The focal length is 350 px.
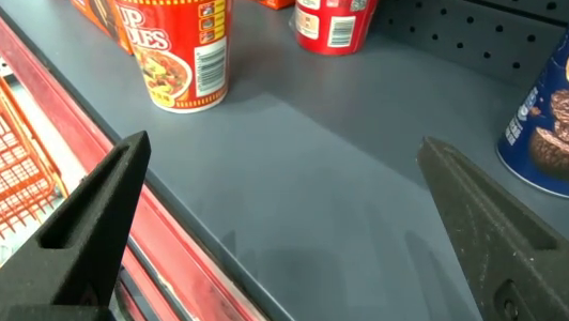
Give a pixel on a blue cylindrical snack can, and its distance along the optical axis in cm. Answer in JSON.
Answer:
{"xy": [560, 112], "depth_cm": 18.1}

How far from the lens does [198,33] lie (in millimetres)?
200

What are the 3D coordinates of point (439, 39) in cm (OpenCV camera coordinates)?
(13.7, -10.9, 31.8)

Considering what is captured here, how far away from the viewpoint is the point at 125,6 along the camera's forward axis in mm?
181

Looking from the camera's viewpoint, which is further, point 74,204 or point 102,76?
point 102,76

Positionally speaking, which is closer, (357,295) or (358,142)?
(357,295)

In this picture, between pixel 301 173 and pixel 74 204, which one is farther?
pixel 301 173

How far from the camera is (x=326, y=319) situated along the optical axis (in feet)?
0.521

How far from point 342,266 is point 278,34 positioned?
0.240 meters

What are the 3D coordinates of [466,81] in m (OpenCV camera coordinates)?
(0.144, -0.063, 0.285)

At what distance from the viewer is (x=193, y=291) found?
0.643 feet

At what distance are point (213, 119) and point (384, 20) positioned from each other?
211 millimetres

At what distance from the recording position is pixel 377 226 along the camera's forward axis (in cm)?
19.2

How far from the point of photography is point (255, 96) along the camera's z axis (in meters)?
0.266

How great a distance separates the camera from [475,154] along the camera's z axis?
235mm

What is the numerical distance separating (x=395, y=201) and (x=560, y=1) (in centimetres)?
18.5

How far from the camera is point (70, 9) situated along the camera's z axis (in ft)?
1.241

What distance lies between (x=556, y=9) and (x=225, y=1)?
0.227 m

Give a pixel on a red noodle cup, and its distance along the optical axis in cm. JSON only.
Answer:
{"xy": [179, 32], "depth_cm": 19.5}
